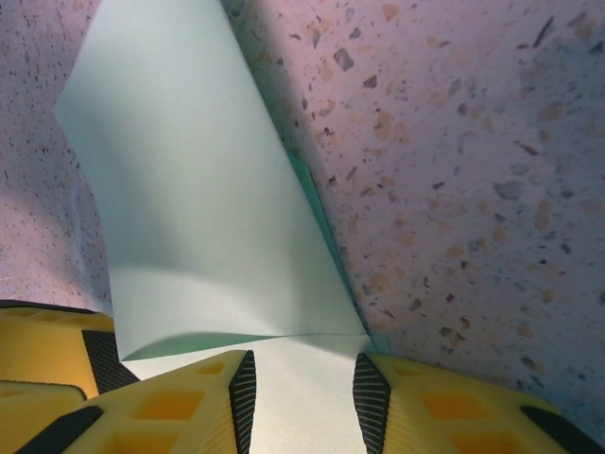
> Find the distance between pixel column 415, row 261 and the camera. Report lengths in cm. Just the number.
7.7
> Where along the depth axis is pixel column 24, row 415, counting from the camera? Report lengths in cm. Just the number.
7.9
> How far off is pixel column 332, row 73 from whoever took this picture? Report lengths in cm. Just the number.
7.7
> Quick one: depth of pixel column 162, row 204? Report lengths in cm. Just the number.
11.5
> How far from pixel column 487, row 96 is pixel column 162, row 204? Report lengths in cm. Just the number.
9.3
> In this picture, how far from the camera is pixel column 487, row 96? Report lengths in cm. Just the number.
6.1
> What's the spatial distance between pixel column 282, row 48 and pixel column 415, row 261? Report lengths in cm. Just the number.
5.5
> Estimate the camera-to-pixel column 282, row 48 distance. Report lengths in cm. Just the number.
8.2
